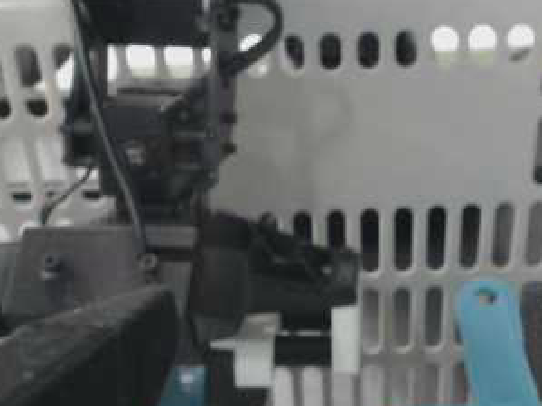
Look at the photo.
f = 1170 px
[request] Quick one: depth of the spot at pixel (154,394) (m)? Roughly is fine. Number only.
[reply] 0.15
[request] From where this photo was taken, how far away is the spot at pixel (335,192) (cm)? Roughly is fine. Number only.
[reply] 49
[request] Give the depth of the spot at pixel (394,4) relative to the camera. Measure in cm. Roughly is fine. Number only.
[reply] 45
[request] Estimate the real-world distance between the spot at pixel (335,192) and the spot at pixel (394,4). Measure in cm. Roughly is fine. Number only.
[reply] 8
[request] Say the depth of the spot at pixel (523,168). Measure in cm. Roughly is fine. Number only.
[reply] 49
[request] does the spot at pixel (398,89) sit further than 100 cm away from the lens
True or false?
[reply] false
